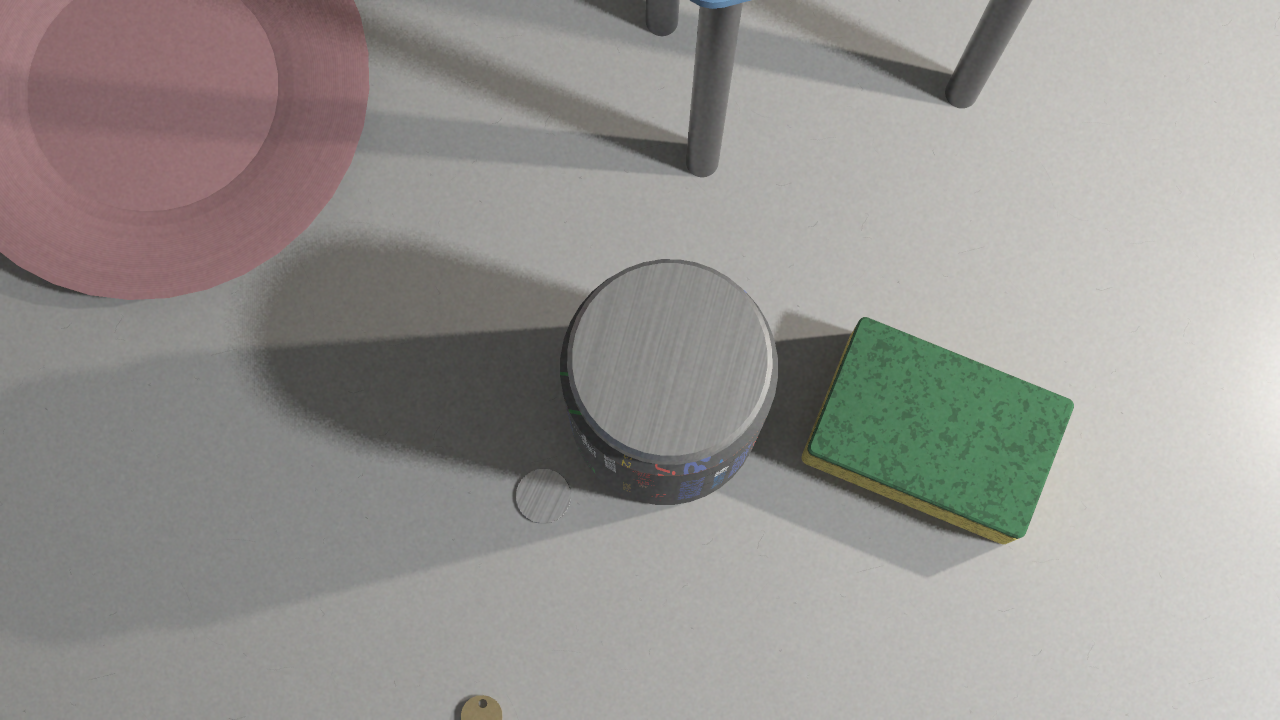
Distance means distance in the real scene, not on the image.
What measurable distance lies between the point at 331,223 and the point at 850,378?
249mm

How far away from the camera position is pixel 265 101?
93.4 cm

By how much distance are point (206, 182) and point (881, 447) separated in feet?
1.085

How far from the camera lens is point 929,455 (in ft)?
2.860

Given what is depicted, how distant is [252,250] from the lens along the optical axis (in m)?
0.912

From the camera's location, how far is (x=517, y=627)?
898 millimetres

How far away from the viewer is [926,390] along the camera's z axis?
876 mm

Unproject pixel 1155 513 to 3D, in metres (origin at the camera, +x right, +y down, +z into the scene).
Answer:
(0.231, 0.069, 0.907)

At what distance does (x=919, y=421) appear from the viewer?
2.868ft

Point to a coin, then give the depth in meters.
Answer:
(543, 496), 0.906 meters

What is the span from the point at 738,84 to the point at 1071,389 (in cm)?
20.8

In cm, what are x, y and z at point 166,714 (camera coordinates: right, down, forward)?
(-20.9, 15.6, 89.2)

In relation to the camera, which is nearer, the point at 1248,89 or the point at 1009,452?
the point at 1009,452

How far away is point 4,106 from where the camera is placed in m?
0.930

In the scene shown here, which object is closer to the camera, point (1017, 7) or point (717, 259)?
point (1017, 7)

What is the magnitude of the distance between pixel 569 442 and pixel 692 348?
0.156 meters

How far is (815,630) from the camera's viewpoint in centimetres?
89.8

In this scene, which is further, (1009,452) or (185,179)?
(185,179)
